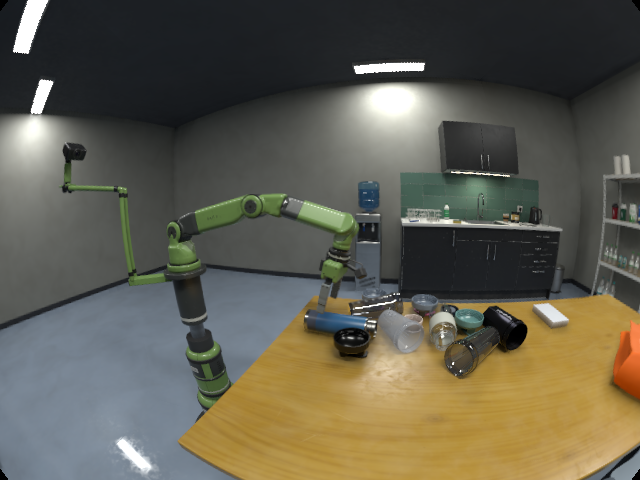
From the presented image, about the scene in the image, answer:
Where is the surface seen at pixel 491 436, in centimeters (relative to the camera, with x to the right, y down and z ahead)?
(31.8, 36.4, 24.6)

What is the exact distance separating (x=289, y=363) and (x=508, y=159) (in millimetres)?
3088

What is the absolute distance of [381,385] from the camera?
0.460 m

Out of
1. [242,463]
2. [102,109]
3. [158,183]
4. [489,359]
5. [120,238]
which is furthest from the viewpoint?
[158,183]

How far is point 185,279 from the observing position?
735 mm

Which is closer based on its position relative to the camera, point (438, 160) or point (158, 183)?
point (438, 160)

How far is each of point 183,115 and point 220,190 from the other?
1661 mm

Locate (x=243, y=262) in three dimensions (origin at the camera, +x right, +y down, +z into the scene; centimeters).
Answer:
(-129.5, 38.1, 386.2)

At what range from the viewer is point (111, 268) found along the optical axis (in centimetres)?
285.0

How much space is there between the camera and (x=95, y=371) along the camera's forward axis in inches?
41.89

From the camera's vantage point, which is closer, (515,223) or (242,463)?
(242,463)

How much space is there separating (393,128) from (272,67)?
5.755 feet

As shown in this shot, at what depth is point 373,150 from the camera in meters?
2.926

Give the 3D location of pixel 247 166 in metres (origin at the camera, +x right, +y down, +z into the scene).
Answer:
(-1.155, -1.171, 3.536)

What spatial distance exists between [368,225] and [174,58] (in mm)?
3092

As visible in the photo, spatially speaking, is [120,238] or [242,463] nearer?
[242,463]

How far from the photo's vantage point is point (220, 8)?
117.6 cm

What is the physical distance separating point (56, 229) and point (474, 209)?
584.9 centimetres

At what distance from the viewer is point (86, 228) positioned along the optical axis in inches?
93.99

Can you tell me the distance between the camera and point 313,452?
29.3 cm

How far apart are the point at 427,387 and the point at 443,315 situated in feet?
0.781

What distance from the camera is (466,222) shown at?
234.9 cm

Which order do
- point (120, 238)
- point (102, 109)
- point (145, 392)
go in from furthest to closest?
point (120, 238), point (102, 109), point (145, 392)
